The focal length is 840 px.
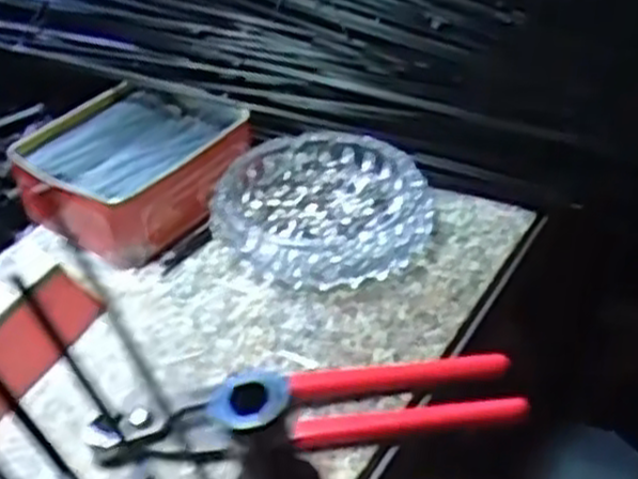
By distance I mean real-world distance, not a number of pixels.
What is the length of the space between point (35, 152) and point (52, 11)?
0.411 feet

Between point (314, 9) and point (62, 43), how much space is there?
174 millimetres

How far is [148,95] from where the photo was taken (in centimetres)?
55.4

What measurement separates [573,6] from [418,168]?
0.215 meters

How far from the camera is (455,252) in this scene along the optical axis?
49.2cm

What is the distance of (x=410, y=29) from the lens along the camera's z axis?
22.86 inches

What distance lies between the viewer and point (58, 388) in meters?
0.417

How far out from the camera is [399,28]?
22.86 inches

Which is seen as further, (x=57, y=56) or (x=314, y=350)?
(x=57, y=56)

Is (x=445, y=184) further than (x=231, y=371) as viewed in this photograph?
Yes

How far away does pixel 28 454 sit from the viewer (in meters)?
0.381

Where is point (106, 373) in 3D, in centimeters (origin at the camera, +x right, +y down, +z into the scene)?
(-10.8, 6.8, 42.4)

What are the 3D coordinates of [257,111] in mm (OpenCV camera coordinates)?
(-39, -81, 530)

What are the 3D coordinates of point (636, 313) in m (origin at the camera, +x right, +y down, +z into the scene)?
(0.508, 0.119, 1.354)

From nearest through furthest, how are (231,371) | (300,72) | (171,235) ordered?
1. (231,371)
2. (171,235)
3. (300,72)

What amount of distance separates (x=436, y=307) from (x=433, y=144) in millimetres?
115

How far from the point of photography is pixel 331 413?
39.9 centimetres

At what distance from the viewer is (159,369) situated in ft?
1.412

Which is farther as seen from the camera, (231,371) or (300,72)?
(300,72)

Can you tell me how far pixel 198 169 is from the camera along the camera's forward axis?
1.646 feet

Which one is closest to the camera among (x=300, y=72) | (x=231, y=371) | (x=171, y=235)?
(x=231, y=371)

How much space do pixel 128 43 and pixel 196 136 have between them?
81mm

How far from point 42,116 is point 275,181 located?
0.534ft
